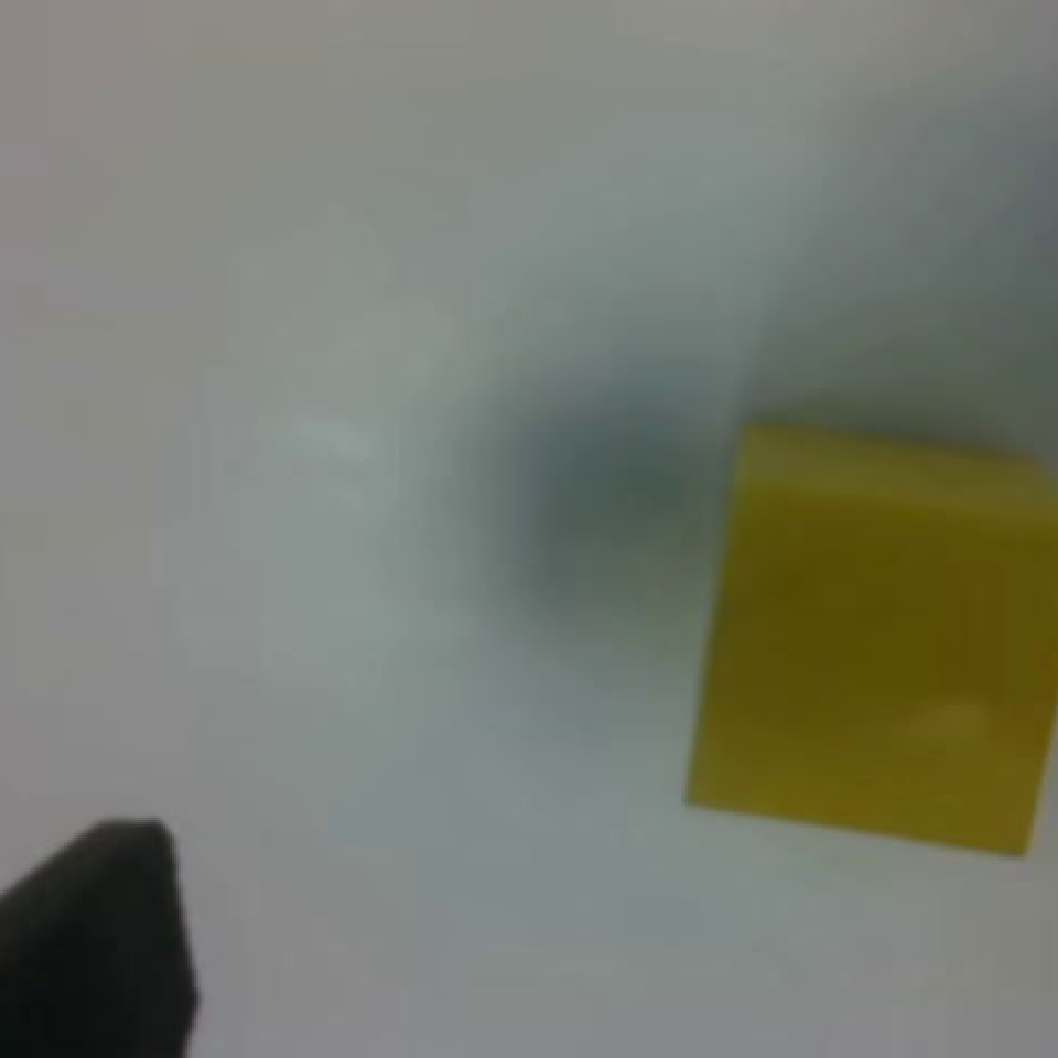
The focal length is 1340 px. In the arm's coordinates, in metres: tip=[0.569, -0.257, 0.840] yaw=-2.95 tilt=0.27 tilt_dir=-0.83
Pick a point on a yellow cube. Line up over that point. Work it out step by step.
Yellow cube: pixel (884, 642)
Going straight down, the gripper lands at: (684, 680)
Offset right in the image ~ 0.023 m
Offset up in the image ~ 0.015 m
Image right, in the arm's axes = (cos(yaw), sin(yaw)) = (cos(-2.95), sin(-2.95)) = (-0.982, -0.190)
Image up, in the arm's axes = (-sin(yaw), cos(yaw)) = (0.190, -0.982)
Move = offset right * image right + offset up * image up = 0.023 * (-0.982, -0.190) + 0.015 * (0.190, -0.982) = (-0.020, -0.019) m
Goal = tip + move = (0.569, -0.257) + (-0.020, -0.019) = (0.549, -0.276) m
Distance to move = sqrt((-0.020)**2 + (-0.019)**2) = 0.028 m
Lined up already (within 0.02 m)? 0.028 >= 0.02, so no
